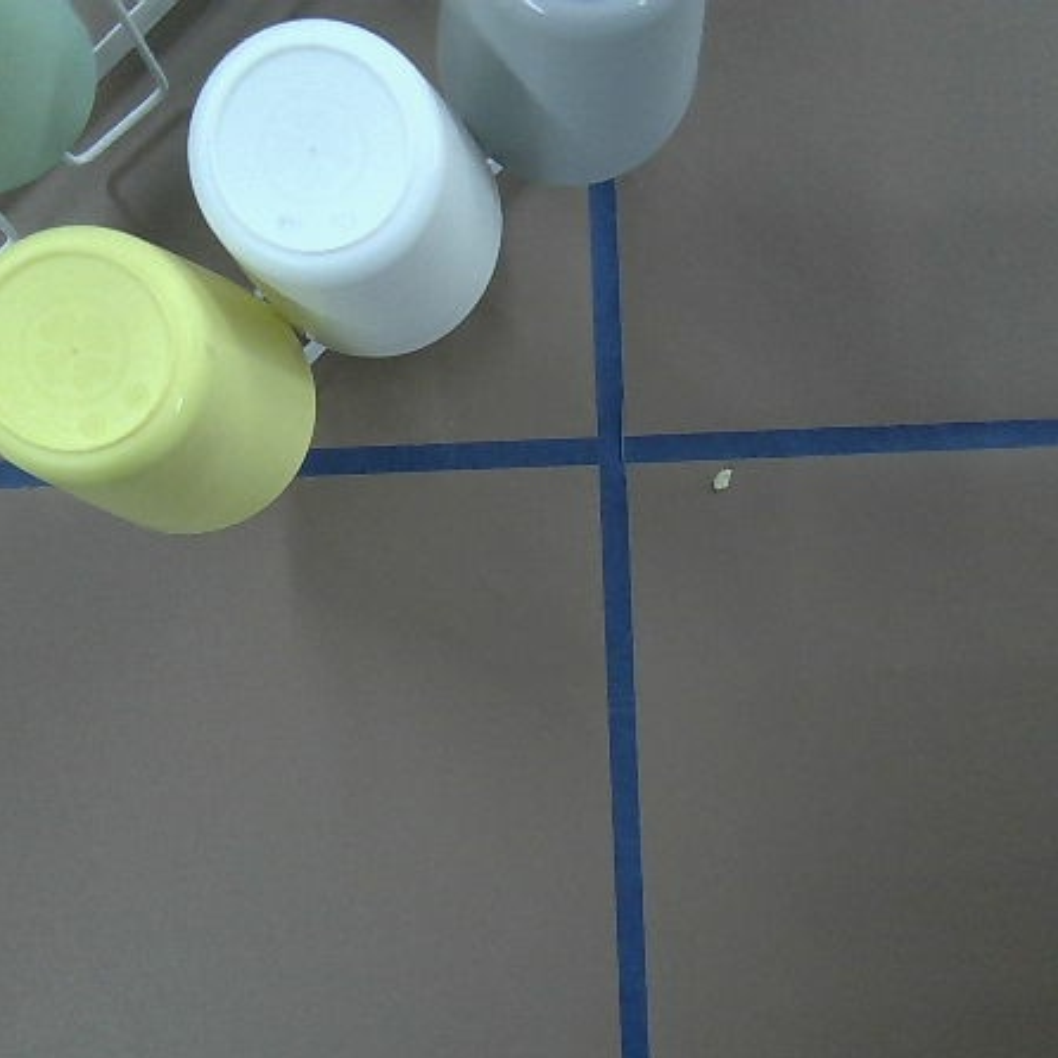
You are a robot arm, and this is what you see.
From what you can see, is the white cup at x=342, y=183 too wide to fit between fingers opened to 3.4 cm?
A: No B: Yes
B: Yes

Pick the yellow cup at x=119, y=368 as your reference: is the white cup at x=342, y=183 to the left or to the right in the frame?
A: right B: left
A: right

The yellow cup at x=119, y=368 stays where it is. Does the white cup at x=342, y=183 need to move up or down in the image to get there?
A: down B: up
A: down

